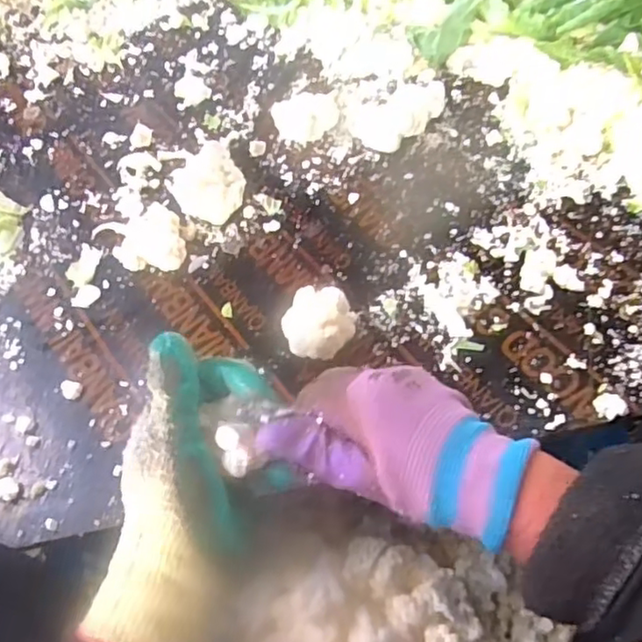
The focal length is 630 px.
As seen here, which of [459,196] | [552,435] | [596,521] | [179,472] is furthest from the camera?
[459,196]

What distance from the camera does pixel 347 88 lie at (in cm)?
71.5

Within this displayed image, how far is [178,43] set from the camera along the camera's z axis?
2.592 feet

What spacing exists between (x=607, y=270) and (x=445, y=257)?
13.9 centimetres

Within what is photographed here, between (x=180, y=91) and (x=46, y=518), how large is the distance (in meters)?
0.491

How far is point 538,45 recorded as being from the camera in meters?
0.661

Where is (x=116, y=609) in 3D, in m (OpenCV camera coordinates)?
(-0.102, 0.144, 0.316)

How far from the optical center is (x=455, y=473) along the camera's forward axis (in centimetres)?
32.9

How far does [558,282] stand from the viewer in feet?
1.770

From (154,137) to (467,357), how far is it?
422 mm

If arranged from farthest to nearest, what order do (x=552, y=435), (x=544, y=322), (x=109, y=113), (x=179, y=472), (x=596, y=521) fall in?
(x=109, y=113) → (x=544, y=322) → (x=552, y=435) → (x=179, y=472) → (x=596, y=521)

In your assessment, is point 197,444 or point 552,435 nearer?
point 197,444

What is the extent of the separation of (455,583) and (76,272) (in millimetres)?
458

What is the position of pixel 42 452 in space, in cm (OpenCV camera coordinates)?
(-22.8, 10.8, 51.9)

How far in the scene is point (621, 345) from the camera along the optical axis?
1.677 feet

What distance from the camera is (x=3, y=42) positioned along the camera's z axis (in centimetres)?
81.4

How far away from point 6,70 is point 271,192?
1.362 ft

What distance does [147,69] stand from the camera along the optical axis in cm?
76.9

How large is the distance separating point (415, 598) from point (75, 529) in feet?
0.953

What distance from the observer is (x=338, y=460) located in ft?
1.125

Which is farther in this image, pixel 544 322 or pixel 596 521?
pixel 544 322

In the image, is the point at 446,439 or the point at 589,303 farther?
the point at 589,303

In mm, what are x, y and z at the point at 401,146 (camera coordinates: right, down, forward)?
(82, -180, 651)
